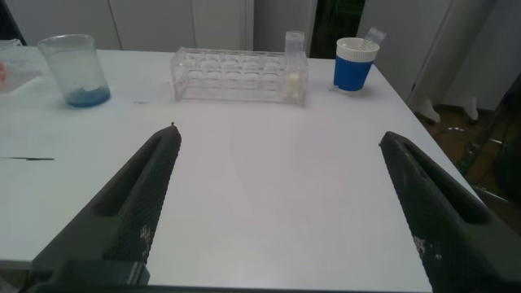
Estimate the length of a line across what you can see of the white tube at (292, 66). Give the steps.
Real size ≈ 11.2 cm
Edges: (291, 98), (295, 31)
Size in the image = sqrt((295 - 291)^2 + (98 - 31)^2) = 67 px
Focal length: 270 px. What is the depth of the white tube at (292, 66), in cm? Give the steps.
Distance from the camera = focal length * real size / size in the image = 270 * 11.2 / 67 = 45.1 cm
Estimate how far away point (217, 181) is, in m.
0.334
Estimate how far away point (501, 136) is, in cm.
158.0
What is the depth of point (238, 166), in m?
0.356
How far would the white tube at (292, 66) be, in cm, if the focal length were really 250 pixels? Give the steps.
Distance from the camera = focal length * real size / size in the image = 250 * 11.2 / 67 = 41.8 cm
